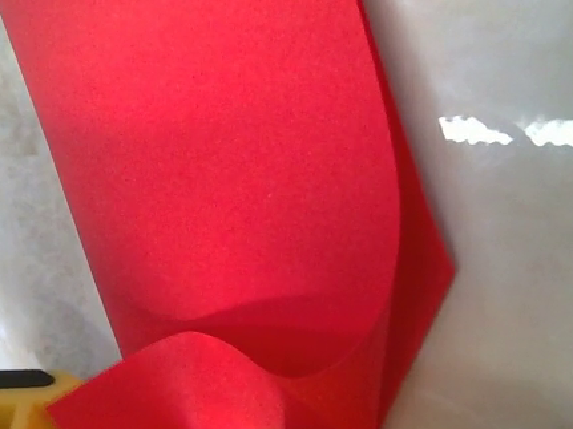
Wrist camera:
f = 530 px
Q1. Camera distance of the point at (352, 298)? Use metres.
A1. The depth is 0.075 metres.

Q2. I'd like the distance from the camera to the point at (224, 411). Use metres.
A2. 0.100 metres or so.

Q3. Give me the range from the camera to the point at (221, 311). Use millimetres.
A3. 97 millimetres or so.

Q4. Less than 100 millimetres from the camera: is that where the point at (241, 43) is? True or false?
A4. true

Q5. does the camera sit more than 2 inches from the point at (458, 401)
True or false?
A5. true

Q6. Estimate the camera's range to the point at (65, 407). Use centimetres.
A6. It's about 10.4 centimetres away.

